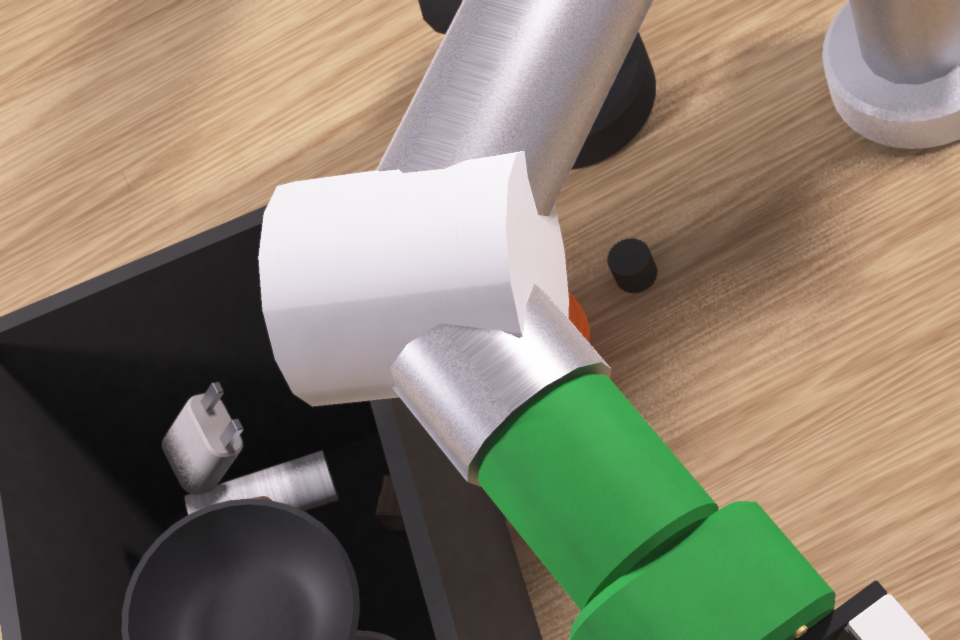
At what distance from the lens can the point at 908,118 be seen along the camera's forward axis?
1.10 m

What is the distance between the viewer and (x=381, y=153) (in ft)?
4.08

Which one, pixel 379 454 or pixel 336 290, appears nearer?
pixel 336 290

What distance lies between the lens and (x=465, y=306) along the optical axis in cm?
65.7

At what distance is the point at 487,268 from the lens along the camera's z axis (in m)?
0.65

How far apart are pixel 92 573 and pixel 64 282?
0.32 metres

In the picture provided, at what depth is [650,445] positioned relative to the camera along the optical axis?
64.9 cm

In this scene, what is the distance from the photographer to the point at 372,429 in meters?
1.14

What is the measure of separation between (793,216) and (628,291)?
0.339 ft

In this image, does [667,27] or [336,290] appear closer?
[336,290]

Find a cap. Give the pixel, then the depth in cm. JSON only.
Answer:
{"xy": [632, 265], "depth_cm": 112.2}

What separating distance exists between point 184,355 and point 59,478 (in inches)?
3.52

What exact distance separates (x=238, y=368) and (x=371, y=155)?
240 mm

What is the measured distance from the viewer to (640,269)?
1119mm

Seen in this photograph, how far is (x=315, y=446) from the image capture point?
1.13 metres

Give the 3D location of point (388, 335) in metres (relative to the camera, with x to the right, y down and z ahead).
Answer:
(-0.031, 0.005, 0.667)

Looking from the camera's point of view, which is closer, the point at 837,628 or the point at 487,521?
the point at 837,628

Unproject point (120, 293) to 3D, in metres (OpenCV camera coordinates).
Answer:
(-0.177, -0.013, 0.973)
